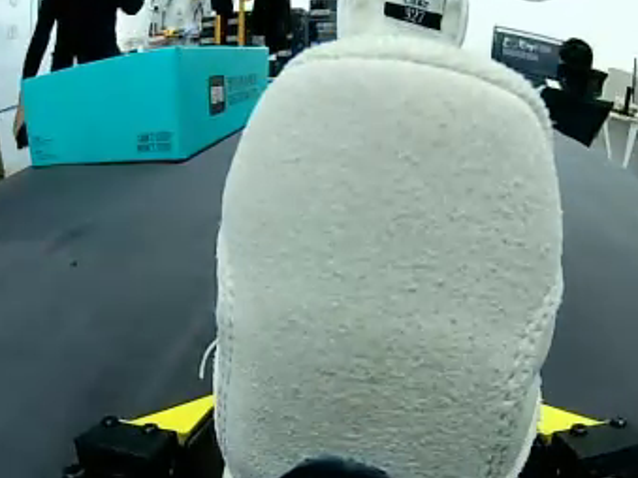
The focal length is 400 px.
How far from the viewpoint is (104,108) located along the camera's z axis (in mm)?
444

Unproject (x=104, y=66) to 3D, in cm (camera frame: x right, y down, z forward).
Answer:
(-27.8, -21.6, 41.8)

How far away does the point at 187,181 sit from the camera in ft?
1.286

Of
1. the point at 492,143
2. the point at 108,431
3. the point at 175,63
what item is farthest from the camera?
the point at 175,63

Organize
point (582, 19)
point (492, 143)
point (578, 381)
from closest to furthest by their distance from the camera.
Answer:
point (492, 143) < point (578, 381) < point (582, 19)

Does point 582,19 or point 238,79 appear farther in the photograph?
point 582,19

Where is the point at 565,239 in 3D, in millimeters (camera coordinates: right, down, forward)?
(193, 0, 270)

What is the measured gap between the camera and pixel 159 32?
2.999 meters

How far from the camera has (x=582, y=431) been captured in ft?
0.205

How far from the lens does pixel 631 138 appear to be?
88.44 inches

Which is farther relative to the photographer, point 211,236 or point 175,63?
point 175,63

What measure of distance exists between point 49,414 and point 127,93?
1.358 feet

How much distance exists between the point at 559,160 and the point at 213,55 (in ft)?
1.726

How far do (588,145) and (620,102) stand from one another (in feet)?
4.141

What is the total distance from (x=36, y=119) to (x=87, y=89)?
0.124 metres

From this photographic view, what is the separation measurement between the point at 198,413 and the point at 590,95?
214.5 cm

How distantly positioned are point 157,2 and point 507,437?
3.876 m

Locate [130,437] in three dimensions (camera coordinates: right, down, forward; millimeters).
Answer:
(-39, 39, 67)

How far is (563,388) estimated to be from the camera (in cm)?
13.8

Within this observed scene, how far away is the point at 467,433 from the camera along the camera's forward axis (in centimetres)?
5.1

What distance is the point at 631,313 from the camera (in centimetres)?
18.0

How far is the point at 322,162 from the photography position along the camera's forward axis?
0.172 ft

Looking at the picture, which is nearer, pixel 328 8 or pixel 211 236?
pixel 211 236
